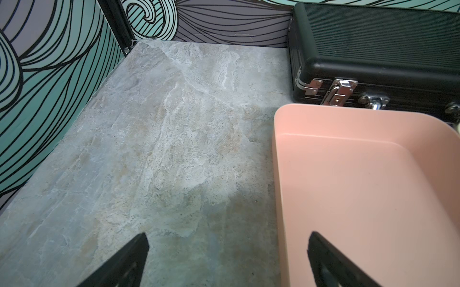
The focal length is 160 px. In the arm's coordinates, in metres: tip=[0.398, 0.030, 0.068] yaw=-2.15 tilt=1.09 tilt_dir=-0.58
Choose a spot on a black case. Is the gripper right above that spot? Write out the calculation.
Black case: pixel (393, 49)
Going straight down, the gripper lands at: (228, 249)
Error right in the image ≈ 0.219 m
Error up in the image ≈ 0.204 m
Image right, in the arm's axes = (cos(yaw), sin(yaw)) = (cos(-2.15), sin(-2.15)) = (-0.547, -0.837)
Image up, in the arm's axes = (-sin(yaw), cos(yaw)) = (0.837, -0.547)
Move = error right × image right + error up × image up = 0.219 × (-0.547, -0.837) + 0.204 × (0.837, -0.547) = (0.051, -0.295) m
Goal = tip + move = (0.398, 0.030) + (0.051, -0.295) = (0.449, -0.265) m
Length of the move = √(0.051² + (-0.295)²) = 0.299 m
Lined up (within 0.02 m)? 0.299 ≥ 0.02, so no
